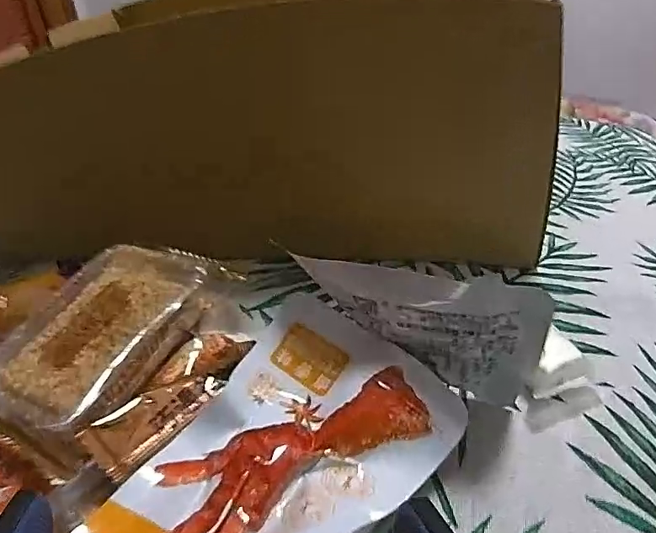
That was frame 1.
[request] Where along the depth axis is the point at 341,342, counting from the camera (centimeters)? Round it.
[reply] 16
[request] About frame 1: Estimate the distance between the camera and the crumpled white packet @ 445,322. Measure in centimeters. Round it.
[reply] 14
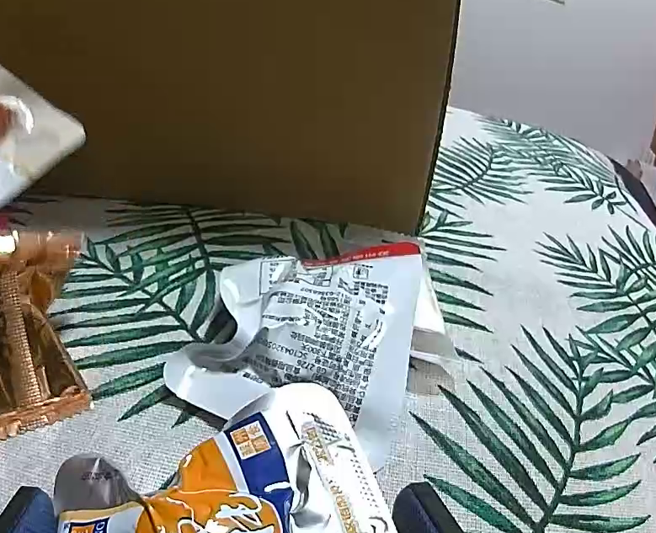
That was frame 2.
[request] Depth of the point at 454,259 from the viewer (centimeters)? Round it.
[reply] 21
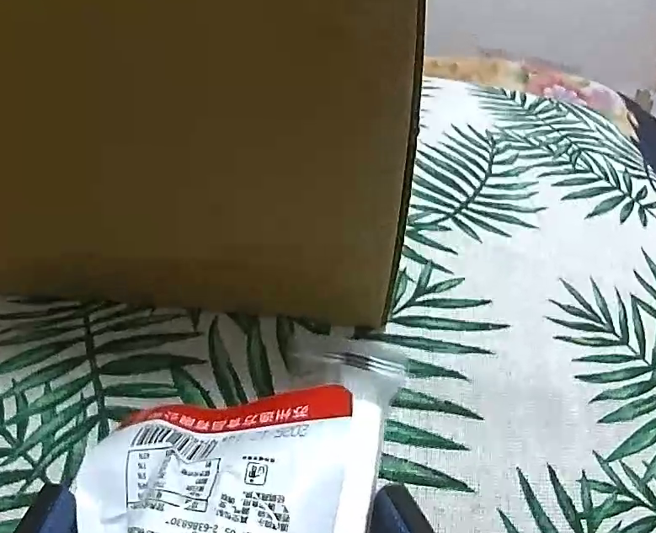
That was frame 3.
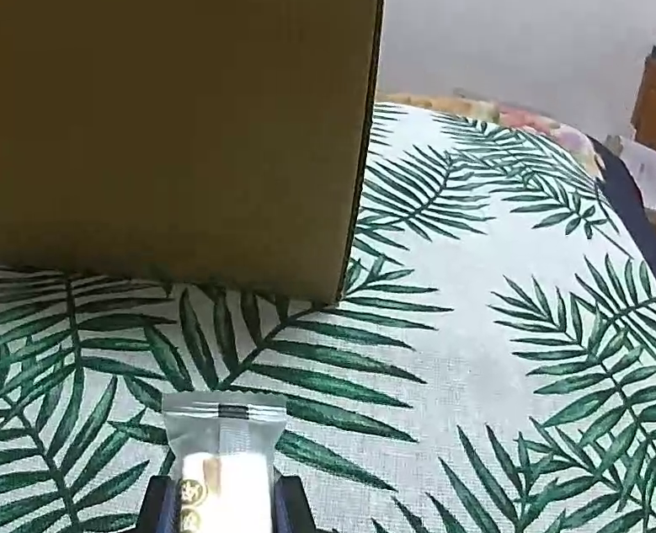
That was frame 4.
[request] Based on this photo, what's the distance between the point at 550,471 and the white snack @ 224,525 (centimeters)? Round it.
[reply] 10
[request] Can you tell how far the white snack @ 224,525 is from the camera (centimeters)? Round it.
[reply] 10
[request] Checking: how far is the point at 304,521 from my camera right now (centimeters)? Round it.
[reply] 10
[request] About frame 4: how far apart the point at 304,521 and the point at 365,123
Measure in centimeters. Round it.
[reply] 10
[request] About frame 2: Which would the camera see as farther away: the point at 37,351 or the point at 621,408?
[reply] point at 621,408
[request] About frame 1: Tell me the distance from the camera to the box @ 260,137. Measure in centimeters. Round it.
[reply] 21
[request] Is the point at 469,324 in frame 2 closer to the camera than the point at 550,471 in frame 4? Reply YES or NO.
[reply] NO.
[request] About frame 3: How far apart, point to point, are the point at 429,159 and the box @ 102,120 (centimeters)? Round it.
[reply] 17
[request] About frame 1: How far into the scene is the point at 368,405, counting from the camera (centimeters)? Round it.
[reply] 15
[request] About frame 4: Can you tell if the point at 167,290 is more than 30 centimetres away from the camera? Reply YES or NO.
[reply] NO.
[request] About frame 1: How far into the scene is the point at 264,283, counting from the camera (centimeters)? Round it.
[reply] 24
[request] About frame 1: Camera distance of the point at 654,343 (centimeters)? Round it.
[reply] 19
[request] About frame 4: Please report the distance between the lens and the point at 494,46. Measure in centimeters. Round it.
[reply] 181
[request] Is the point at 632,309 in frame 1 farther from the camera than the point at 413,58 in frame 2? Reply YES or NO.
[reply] YES.
